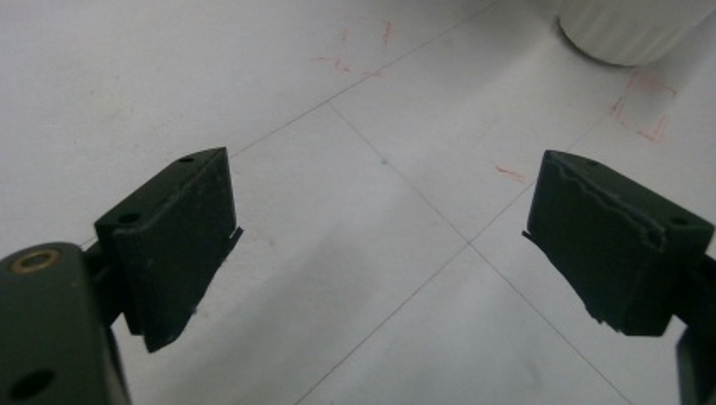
Euclidean distance point x=156, y=88 to the cup located at x=630, y=27 = 0.231 metres
the cup located at x=630, y=27 z-depth = 0.179 metres
camera range to point x=439, y=343 = 0.130 metres
